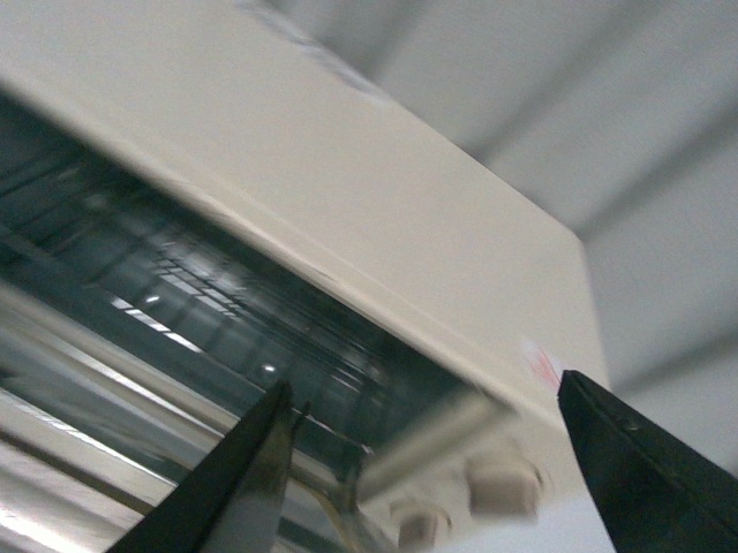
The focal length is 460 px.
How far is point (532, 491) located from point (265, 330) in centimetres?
21.8

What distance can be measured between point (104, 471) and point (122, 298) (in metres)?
0.110

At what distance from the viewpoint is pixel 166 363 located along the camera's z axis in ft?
0.970

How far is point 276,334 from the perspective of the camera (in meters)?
0.355

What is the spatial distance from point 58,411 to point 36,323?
5.6 cm

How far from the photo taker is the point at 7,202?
0.290m

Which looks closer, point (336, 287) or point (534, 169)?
point (336, 287)

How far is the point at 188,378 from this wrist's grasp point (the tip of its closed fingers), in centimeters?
23.8

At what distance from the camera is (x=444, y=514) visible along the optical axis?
25.6cm

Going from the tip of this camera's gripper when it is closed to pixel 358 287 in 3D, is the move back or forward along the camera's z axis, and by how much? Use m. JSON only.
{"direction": "forward", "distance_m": 0.088}

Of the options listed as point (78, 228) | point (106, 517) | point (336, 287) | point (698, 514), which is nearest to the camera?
point (698, 514)

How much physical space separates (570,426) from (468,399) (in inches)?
4.25

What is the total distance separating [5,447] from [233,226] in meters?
0.175

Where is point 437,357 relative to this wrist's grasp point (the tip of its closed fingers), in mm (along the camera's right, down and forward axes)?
(21, 9, 92)

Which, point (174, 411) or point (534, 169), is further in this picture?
point (534, 169)

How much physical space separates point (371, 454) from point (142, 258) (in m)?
0.211

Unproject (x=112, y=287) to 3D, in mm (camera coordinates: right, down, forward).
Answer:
(-171, 4, 304)

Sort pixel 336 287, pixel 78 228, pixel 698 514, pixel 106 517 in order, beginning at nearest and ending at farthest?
pixel 698 514 → pixel 336 287 → pixel 106 517 → pixel 78 228

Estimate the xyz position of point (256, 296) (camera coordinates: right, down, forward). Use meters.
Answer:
(-0.090, 0.012, 0.365)

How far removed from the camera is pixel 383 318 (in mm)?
189

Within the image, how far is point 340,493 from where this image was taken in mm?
296

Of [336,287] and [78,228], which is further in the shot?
[78,228]

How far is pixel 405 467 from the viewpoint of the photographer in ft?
0.827

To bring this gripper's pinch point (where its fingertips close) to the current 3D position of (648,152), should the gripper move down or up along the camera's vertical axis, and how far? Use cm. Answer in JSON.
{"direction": "up", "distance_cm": 12.5}

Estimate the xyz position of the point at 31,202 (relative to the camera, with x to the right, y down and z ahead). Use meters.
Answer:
(-0.223, -0.053, 0.300)

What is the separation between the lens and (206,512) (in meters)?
0.064

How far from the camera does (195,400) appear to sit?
0.958ft
